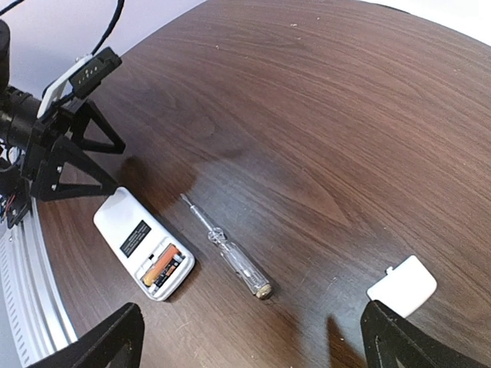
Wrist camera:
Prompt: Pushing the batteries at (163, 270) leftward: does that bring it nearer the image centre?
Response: no

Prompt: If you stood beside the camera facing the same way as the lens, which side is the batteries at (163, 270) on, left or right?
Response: left

